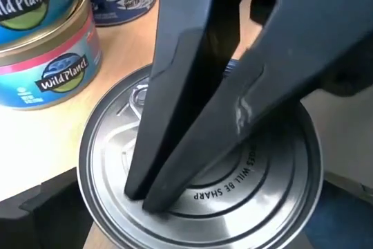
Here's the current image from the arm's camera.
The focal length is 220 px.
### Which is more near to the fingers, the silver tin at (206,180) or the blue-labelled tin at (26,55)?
The silver tin.

